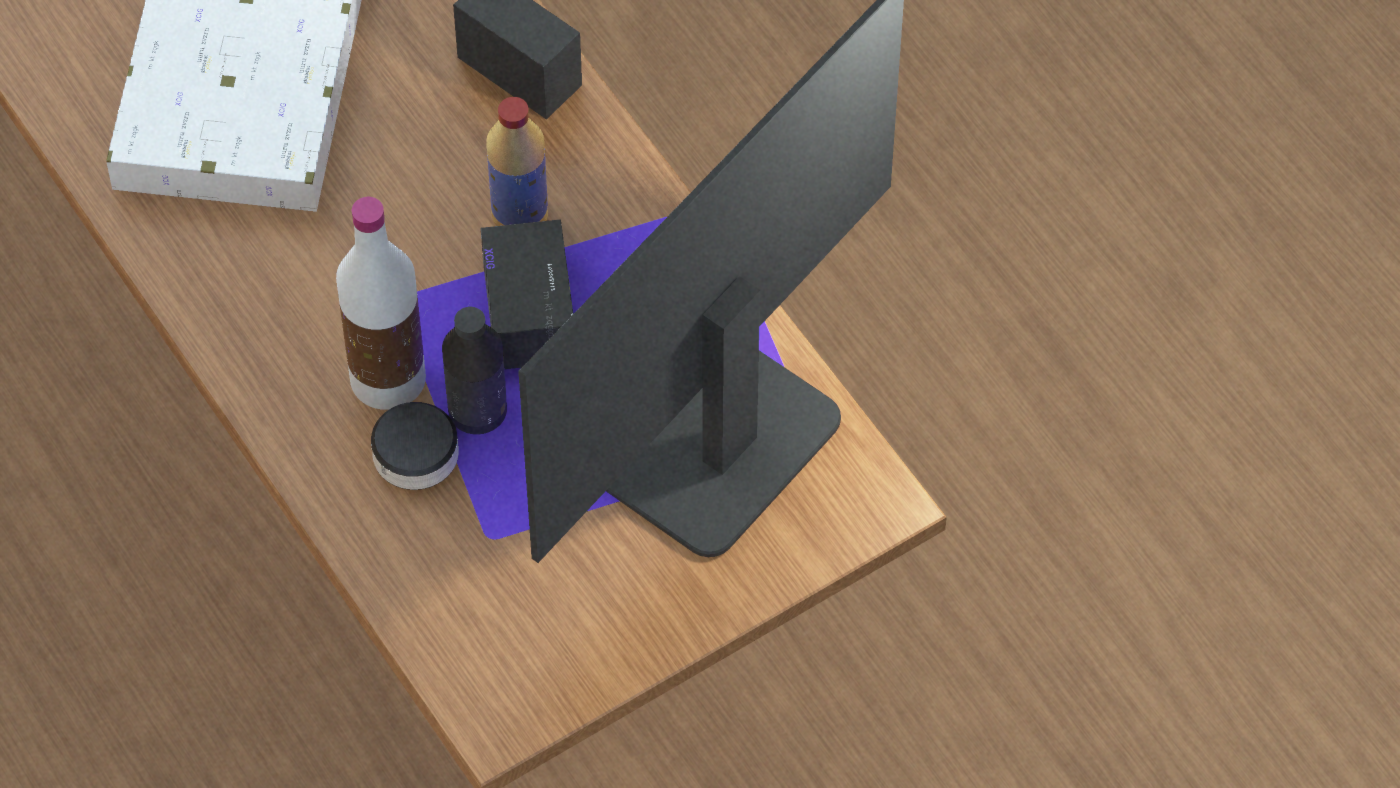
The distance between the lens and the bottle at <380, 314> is 13.2 feet.
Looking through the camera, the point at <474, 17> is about 14.1 feet away.
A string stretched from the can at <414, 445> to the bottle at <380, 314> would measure 0.5 feet.
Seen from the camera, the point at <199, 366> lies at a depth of 13.8 feet.
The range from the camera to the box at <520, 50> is 14.1 feet.
